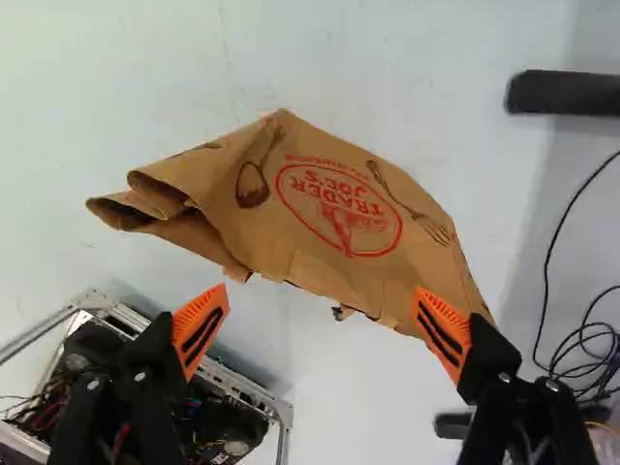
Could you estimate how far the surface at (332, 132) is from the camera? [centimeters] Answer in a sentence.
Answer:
The surface at (332, 132) sits 42.2 cm from the camera.
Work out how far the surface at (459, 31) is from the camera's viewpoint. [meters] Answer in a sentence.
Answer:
In camera coordinates, the surface at (459, 31) has a depth of 0.369 m.
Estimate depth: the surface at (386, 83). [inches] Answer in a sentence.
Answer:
From the viewpoint of this photo, the surface at (386, 83) is 15.6 in away.
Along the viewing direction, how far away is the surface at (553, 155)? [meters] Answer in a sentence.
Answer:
The surface at (553, 155) is at a depth of 0.439 m.
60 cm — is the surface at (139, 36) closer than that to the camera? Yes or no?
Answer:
yes
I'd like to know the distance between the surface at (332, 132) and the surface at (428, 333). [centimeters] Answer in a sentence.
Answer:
distance from the surface at (332, 132) to the surface at (428, 333) is roughly 37.7 cm
